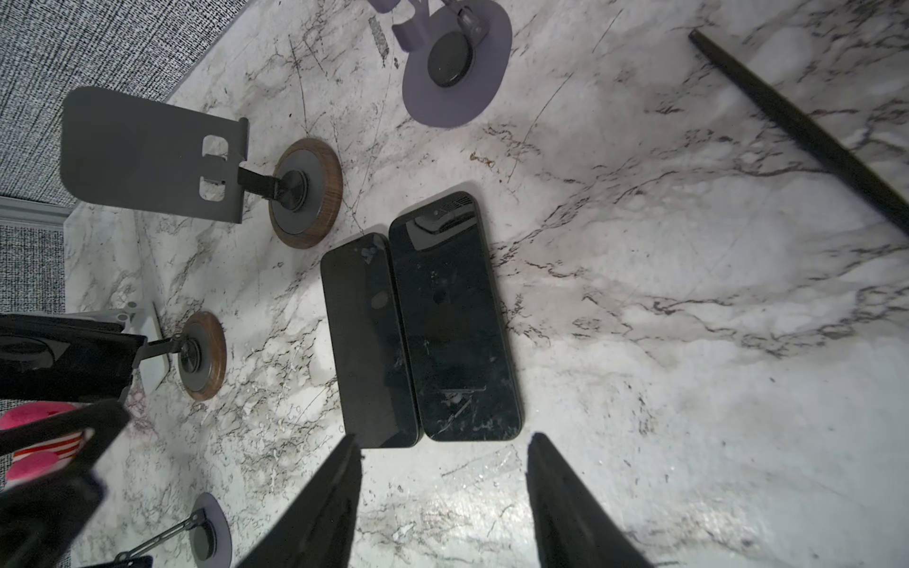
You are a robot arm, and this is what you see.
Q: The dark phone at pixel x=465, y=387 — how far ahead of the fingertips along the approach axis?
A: 8.6 centimetres
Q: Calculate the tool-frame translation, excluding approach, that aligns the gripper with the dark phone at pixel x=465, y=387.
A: 1.7 centimetres to the right / 6.3 centimetres down
